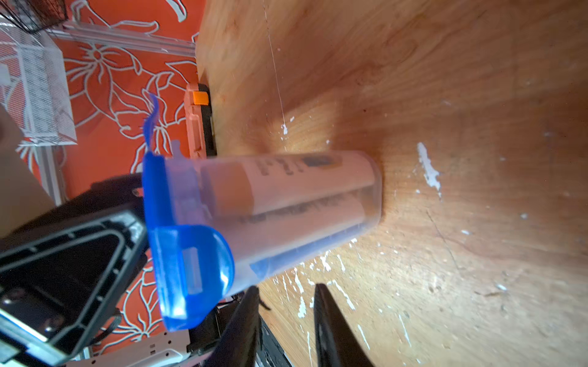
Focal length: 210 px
Question: how far do the fingers have to go forward to get to the lidded tub at column 286, row 203
Give it in cm.
Answer: 3.3 cm.

Question: Which horizontal and vertical shift centers the end effector on the toiletry kit at column 305, row 180? Give it in cm.
Answer: 0.9 cm right and 3.2 cm up.

Question: Say the move that gets the fingers lined up with the lidded tub at column 286, row 203. Give it in cm.
Answer: 0.2 cm left and 2.6 cm up.

Question: Robot self-check: advance 6.2 cm in gripper direction; still short of the toiletry kit at column 305, row 180?
Answer: No.

